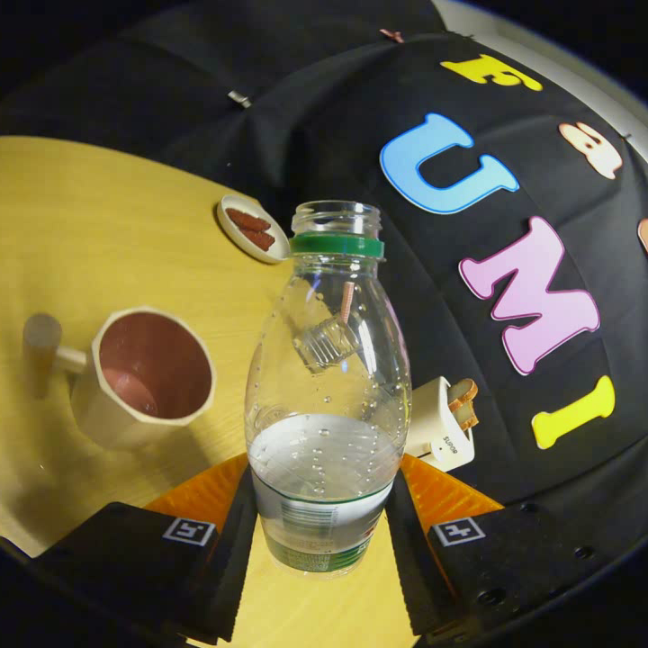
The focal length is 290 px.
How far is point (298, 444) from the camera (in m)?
0.090
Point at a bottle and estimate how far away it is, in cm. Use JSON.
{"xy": [328, 379], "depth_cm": 8.8}
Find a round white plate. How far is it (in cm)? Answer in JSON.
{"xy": [232, 201], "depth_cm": 64.0}
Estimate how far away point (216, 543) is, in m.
0.063
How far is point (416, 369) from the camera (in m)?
0.686
